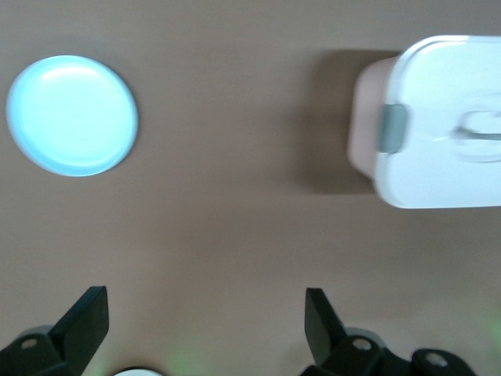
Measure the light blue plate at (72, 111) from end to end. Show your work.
Real size ≈ 19.1 cm
Edge pixels: (7, 115), (136, 115)
Apparent size = 136 - 7 = 129 px
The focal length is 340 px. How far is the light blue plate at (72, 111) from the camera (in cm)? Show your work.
Depth = focal length * real size / apparent size = 340 * 19.1 / 129 = 50.3 cm
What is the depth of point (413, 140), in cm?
45.1
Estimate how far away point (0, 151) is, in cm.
53.1
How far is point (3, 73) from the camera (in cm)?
49.9
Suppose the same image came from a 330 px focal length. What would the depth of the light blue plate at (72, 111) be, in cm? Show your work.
Depth = focal length * real size / apparent size = 330 * 19.1 / 129 = 48.9 cm
